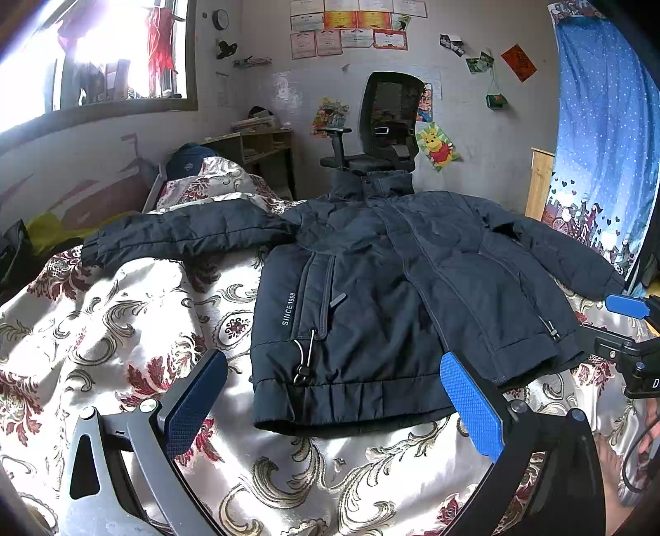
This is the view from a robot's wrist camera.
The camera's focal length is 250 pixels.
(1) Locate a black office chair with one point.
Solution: (383, 123)
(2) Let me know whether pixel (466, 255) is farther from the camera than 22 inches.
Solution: No
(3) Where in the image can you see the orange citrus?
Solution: Orange citrus not found
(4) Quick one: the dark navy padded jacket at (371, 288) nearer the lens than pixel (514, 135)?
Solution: Yes
